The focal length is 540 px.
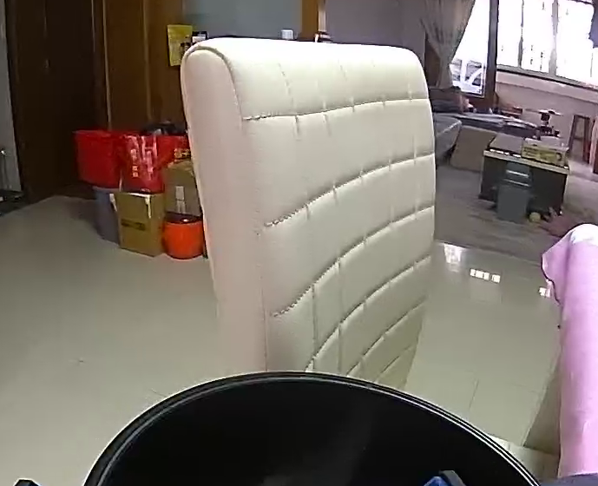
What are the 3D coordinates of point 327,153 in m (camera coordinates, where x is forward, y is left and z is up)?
(0.423, -0.024, 0.072)

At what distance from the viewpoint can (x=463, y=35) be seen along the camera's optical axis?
5.40 m

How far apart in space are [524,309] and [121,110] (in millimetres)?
2167

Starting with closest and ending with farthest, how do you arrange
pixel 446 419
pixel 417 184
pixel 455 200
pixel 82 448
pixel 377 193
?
1. pixel 446 419
2. pixel 377 193
3. pixel 417 184
4. pixel 82 448
5. pixel 455 200

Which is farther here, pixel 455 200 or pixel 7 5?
pixel 455 200

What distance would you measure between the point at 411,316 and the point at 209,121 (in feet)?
1.43

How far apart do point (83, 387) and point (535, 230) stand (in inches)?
109.26

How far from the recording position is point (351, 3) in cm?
445.9

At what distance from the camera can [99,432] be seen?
51.92 inches

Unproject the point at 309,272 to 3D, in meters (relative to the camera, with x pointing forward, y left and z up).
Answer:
(0.394, -0.008, -0.022)

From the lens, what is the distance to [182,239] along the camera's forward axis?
242.8 cm

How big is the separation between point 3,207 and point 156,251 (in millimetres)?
1536

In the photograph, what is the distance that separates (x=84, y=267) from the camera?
2.37m

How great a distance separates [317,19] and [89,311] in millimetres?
1586

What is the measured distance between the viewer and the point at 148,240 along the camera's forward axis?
2.49 meters

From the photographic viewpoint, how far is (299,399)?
27.1cm

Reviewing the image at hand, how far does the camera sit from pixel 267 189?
335 millimetres

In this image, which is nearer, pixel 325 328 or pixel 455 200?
pixel 325 328

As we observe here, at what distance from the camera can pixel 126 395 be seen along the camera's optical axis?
4.901 feet

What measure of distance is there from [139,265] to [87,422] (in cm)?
112.1

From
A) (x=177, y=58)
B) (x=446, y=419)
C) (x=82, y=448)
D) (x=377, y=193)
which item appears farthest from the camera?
(x=177, y=58)

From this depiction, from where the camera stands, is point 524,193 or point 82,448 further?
point 524,193

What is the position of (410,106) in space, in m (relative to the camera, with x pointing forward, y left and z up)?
(0.578, -0.125, 0.155)
